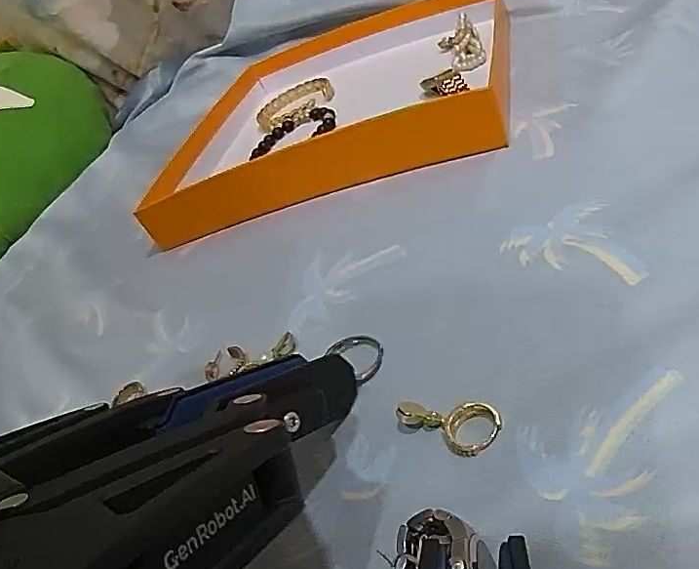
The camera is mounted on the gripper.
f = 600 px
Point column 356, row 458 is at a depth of 0.167 m.
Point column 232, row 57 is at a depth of 0.564 m.
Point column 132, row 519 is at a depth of 0.077 m.
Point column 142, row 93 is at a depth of 0.693 m.
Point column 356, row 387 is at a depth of 0.181 m.
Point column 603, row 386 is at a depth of 0.147 m.
